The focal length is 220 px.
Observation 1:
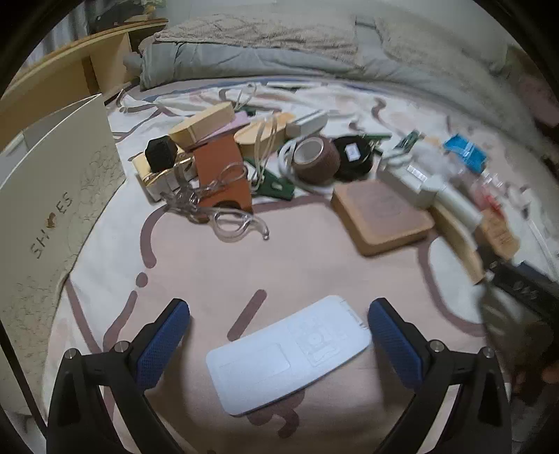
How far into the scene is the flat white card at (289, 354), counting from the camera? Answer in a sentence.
Looking through the camera, the flat white card at (289, 354) is about 9.8cm away.
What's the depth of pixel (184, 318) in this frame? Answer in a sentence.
As far as I can tell, pixel (184, 318) is 10.0cm from the camera.
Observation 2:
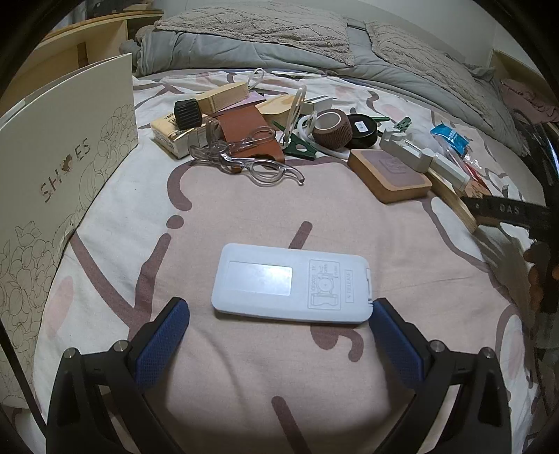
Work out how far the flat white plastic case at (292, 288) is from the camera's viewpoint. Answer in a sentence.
The image puts the flat white plastic case at (292, 288) at a depth of 10.3cm.
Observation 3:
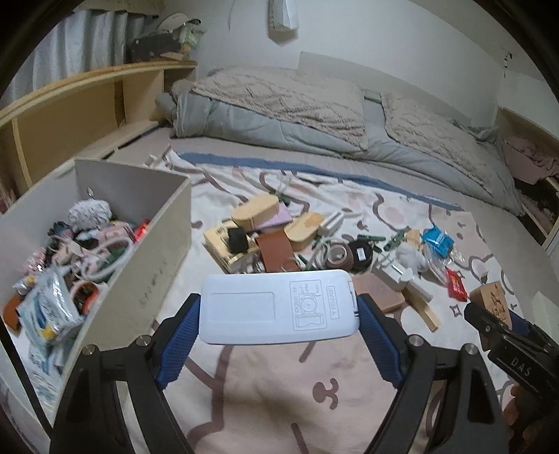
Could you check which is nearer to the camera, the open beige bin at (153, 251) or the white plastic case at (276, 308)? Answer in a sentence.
In the depth comparison of the open beige bin at (153, 251) and the white plastic case at (276, 308), the closer one is the white plastic case.
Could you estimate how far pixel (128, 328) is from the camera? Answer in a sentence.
The camera sees pixel (128, 328) at a depth of 14.6cm.
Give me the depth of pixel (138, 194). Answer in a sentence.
Pixel (138, 194) appears at a camera distance of 26.6cm.
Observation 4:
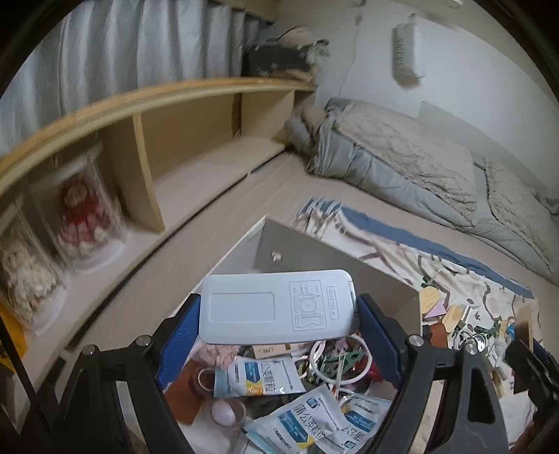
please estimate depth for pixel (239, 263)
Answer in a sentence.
The camera's distance to pixel (239, 263) comes out to 28.8cm.
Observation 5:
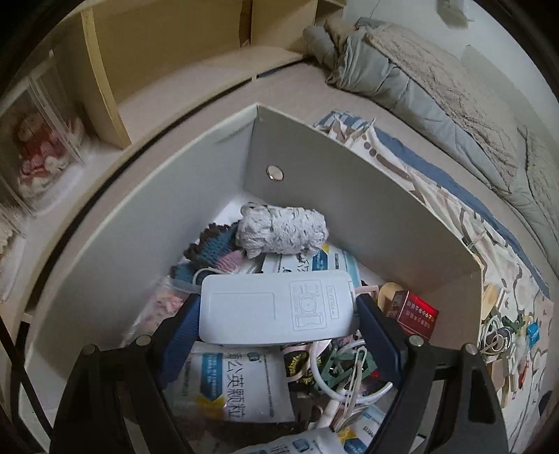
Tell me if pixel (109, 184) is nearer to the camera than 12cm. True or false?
False
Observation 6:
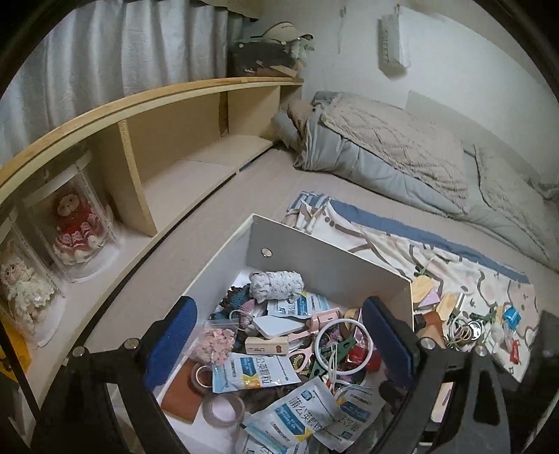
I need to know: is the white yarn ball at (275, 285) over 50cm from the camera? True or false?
False
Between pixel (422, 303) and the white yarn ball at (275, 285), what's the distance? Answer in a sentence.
The distance of pixel (422, 303) from the white yarn ball at (275, 285) is about 31.1cm.
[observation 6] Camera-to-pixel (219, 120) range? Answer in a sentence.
Along the camera's viewing axis, pixel (219, 120) is 83.8cm out.
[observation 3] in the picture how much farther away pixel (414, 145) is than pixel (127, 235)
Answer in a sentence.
Compared with pixel (127, 235), pixel (414, 145) is farther from the lens by 46.2cm.
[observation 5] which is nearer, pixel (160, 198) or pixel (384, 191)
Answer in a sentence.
When pixel (160, 198) and pixel (384, 191) are compared by distance to the camera, the closer is pixel (160, 198).
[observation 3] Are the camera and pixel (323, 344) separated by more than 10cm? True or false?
True
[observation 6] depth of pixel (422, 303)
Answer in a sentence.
The distance between the lens and pixel (422, 303) is 35.2cm.
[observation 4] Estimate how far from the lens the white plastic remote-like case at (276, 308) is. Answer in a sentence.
Measured from the camera, the white plastic remote-like case at (276, 308) is 10.4cm away.
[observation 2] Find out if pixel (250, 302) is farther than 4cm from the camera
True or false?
True
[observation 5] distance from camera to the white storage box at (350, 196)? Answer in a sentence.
The white storage box at (350, 196) sits 17.8cm from the camera.
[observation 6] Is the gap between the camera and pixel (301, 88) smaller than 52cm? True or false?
False
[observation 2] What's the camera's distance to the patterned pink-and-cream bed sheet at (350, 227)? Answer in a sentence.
In camera coordinates, the patterned pink-and-cream bed sheet at (350, 227) has a depth of 13.7cm.
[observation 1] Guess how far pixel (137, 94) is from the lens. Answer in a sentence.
As far as I can tell, pixel (137, 94) is 47.3cm from the camera.
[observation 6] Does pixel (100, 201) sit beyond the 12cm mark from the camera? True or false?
True
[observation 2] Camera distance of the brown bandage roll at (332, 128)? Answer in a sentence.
The brown bandage roll at (332, 128) appears at a camera distance of 18.0cm.
